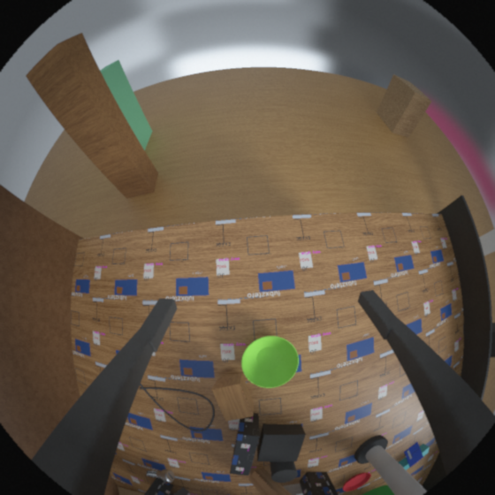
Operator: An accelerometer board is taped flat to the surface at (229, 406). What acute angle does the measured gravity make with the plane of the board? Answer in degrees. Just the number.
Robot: 90
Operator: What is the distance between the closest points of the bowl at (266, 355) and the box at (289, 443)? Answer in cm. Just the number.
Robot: 10
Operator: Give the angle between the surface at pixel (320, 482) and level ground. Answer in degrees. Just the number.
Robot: 90
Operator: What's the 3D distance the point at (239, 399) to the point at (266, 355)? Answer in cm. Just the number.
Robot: 10
